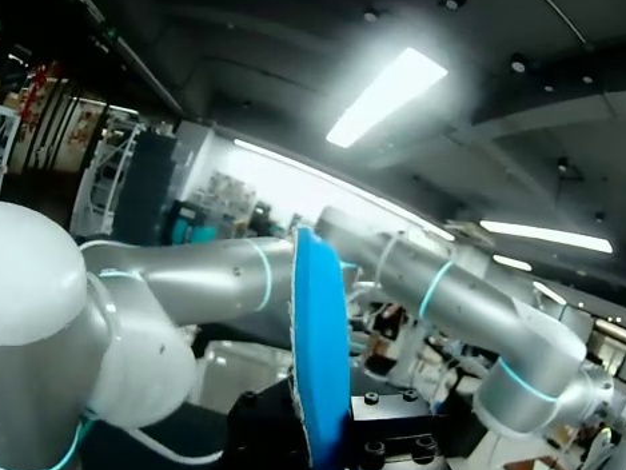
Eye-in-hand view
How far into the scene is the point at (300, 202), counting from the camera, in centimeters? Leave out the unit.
495.6
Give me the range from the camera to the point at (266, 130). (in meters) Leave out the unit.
4.722
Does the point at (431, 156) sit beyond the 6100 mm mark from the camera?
Nope.
